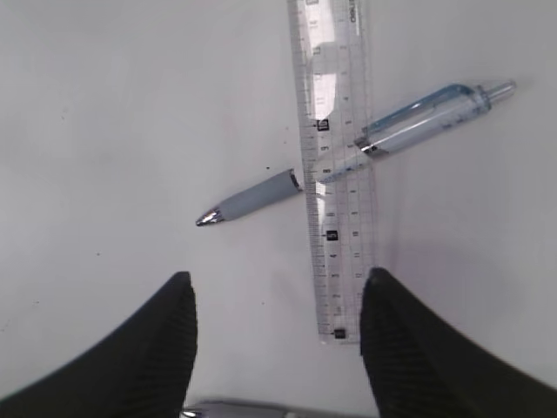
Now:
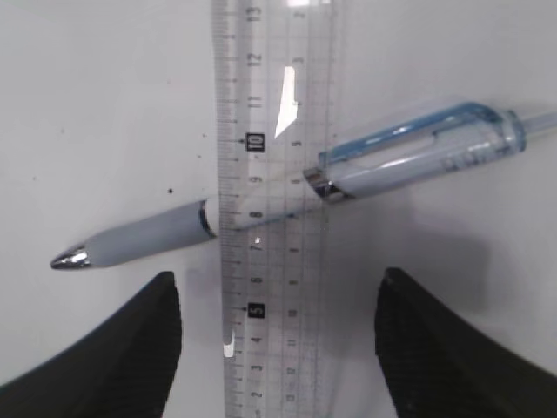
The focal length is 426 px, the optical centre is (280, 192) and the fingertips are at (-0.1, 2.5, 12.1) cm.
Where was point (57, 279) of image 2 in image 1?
[201, 233]
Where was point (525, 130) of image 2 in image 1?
[488, 96]
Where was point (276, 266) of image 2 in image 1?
[342, 204]
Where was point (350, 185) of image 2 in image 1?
[384, 145]
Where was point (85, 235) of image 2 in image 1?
[217, 201]
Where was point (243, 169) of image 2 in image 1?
[316, 143]
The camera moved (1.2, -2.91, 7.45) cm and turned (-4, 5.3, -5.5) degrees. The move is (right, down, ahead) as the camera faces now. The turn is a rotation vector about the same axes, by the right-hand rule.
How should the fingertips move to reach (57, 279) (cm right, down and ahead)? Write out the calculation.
In image 1: (201, 233)
Lens distortion: small
Corrected for the turn = (201, 233) rotated by (4, -5.3, 5.5) degrees = (158, 194)
Disparity in x = 158 - 57 = 101 px
Pixels from centre = 158 - 280 = -122 px
Depth = (focal length × move right - pixels from centre × move ahead) / disparity = (426 × 1.2 - (-122) × 7.45) / 101 = (511.2 - (-908.9)) / 101 = 1420.1 / 101 = 14.1 cm
Right of the camera = (x - centre x) × depth / focal length = (57 - 280) × 14.1 / 426 = -7.4 cm
Down from the camera = (y - centre y) × depth / focal length = (279 - 192) × 14.1 / 426 = 2.9 cm
From the fingertips = (right, down, depth) - fingertips = (-7.4, 2.9, 14.1) - (-0.1, 2.5, 12.1) = (-7.3, 0.4, 2.0) cm
Between the fingers? no
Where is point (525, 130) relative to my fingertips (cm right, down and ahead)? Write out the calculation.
In image 1: (488, 96)
Lens distortion: small
Corrected for the turn = (488, 96) rotated by (4, -5.3, 5.5) degrees = (453, 87)
Disparity in x = 453 - 525 = -72 px
Pixels from centre = 453 - 280 = 173 px
Depth = (focal length × move right - pixels from centre × move ahead) / disparity = (426 × 1.2 - 173 × 7.45) / (-72) = (511.2 - 1288.85) / (-72) = -777.65 / (-72) = 10.8 cm
Right of the camera = (x - centre x) × depth / focal length = (525 - 280) × 10.8 / 426 = 6.2 cm
Down from the camera = (y - centre y) × depth / focal length = (130 - 192) × 10.8 / 426 = -1.6 cm
From the fingertips = (right, down, depth) - fingertips = (6.2, -1.6, 10.8) - (-0.1, 2.5, 12.1) = (6.3, -4.1, -1.3) cm
Between the fingers? no
